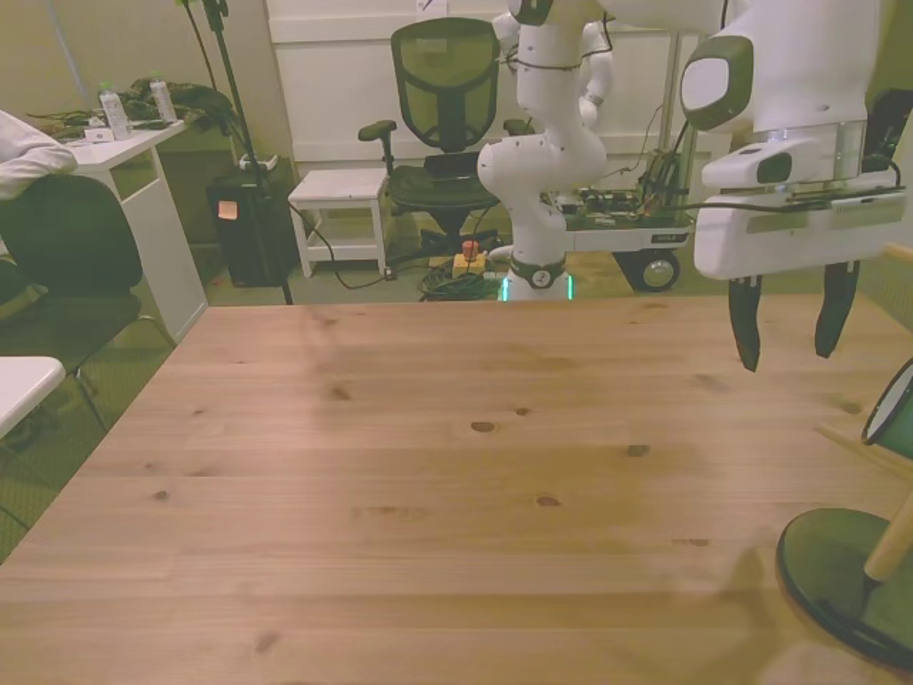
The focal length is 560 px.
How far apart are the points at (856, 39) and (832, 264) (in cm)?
20.0
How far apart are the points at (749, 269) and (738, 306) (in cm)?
4.6
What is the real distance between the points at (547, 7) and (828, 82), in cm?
46.3
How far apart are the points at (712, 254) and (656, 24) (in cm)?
36.3
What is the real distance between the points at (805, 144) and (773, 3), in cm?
12.4
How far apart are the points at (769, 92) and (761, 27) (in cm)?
5.7
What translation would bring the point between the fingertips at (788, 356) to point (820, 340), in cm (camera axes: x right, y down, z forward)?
3.7, -1.6, 0.6
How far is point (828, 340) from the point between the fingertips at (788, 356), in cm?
4.2
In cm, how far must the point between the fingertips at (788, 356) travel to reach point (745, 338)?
5.8
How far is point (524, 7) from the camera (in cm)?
80.4
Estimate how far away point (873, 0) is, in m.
0.447
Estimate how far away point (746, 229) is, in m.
0.502
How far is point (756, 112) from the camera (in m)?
0.515
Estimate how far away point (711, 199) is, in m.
0.517
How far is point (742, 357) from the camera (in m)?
0.565
